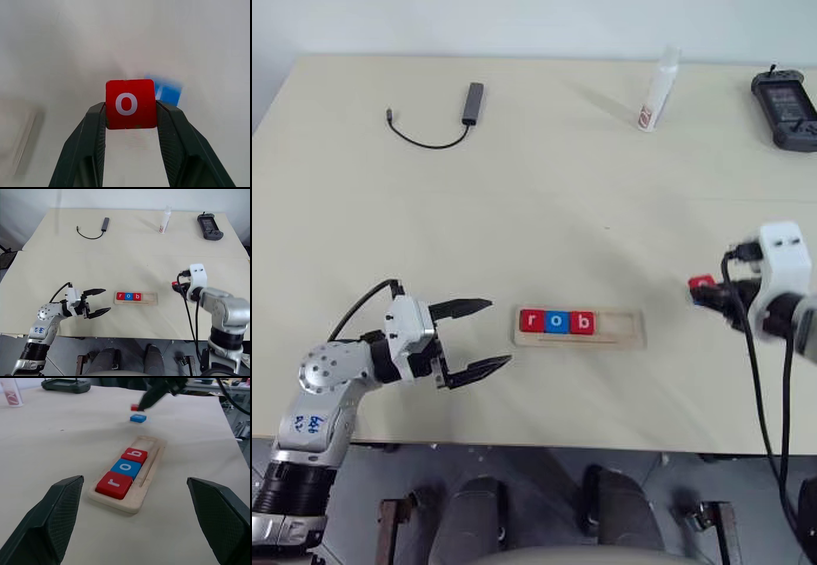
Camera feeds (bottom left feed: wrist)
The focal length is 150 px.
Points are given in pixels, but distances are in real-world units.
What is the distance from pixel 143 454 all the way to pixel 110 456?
5.0 centimetres

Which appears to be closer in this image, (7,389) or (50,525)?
(50,525)

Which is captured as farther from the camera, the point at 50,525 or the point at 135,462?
the point at 135,462

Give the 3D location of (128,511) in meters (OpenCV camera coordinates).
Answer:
(0.003, 0.039, 0.156)

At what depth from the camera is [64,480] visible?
84 millimetres

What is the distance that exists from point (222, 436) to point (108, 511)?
296 millimetres

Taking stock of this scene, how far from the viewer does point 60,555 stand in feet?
0.225

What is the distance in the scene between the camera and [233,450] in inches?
10.61

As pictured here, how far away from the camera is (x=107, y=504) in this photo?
0.537 feet

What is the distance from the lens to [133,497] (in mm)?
165

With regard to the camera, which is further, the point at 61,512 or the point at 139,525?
the point at 139,525

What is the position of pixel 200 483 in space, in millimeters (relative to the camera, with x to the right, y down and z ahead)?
(43, 6, 89)

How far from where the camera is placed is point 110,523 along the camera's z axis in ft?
0.475

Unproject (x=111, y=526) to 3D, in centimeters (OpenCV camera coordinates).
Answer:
(-1.2, 5.0, 14.3)

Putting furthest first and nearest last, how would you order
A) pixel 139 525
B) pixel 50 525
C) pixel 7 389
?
1. pixel 7 389
2. pixel 139 525
3. pixel 50 525

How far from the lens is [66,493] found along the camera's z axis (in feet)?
0.241

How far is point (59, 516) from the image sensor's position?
0.066 meters

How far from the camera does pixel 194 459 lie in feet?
0.781

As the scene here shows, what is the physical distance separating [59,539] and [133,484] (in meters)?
0.123

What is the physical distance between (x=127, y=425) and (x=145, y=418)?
0.181ft

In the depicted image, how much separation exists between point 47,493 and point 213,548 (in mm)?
85

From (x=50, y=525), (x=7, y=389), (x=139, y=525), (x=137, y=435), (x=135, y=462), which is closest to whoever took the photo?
(x=50, y=525)

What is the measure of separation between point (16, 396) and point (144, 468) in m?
0.457
